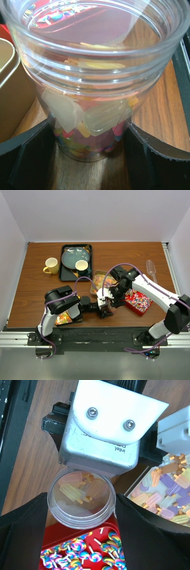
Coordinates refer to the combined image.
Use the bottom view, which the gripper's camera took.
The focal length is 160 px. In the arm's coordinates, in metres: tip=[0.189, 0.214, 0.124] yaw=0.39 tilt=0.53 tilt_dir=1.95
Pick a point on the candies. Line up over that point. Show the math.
Candies: pixel (74, 487)
Going straight down, the gripper lands at: (81, 486)
Offset right in the image: about -0.008 m
Offset up in the image: about -0.002 m
Image right, in the arm's axes = (cos(yaw), sin(yaw)) = (cos(0.39), sin(0.39)) = (0.925, 0.380)
Image up, in the arm's axes = (-sin(yaw), cos(yaw)) = (-0.380, 0.925)
Move = offset right * image right + offset up * image up = -0.008 * (0.925, 0.380) + (-0.002) * (-0.380, 0.925) = (-0.007, -0.005) m
Target = tip + move = (0.189, 0.214) + (-0.007, -0.005) = (0.182, 0.209) m
Distance to move = sqrt((-0.007)^2 + (-0.005)^2) = 0.009 m
Lined up before moving (within 0.02 m)? 0.009 < 0.02, so yes
